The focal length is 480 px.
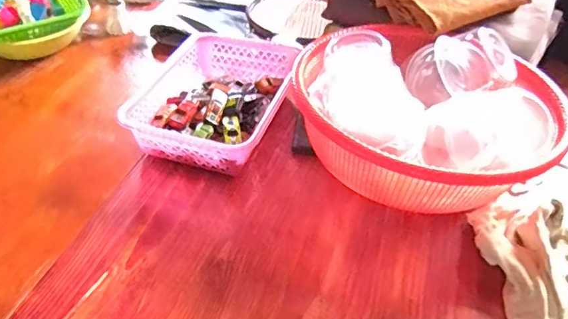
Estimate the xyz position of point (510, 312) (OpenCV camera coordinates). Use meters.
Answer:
(0.240, 0.164, 0.548)

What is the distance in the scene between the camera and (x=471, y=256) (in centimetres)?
61.0

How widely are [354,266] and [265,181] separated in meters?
0.181

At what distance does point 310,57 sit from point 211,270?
13.29 inches

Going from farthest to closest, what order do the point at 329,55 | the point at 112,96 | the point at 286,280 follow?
the point at 112,96 → the point at 329,55 → the point at 286,280

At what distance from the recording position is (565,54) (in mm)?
961

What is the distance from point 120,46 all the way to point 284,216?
59.6 centimetres

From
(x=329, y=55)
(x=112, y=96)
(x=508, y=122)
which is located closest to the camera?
(x=508, y=122)

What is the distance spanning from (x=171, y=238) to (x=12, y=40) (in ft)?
1.893

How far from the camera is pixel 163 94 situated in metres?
0.770

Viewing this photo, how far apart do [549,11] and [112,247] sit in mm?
768

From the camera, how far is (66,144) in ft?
2.419

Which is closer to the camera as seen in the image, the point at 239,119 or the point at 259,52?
the point at 239,119

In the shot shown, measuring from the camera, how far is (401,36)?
30.87 inches

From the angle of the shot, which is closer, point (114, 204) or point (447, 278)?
point (447, 278)

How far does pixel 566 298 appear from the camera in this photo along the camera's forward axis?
550 millimetres

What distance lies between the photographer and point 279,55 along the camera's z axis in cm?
87.7

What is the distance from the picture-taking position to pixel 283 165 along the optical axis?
2.387 ft

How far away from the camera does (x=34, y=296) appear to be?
1.740 feet

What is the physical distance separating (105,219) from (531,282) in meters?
0.508

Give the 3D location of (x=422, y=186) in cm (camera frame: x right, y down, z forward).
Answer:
(17.9, 3.6, 66.3)

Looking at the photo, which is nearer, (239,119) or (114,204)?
(114,204)

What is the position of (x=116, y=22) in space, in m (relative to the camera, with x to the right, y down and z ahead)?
(-0.369, -0.302, 1.037)
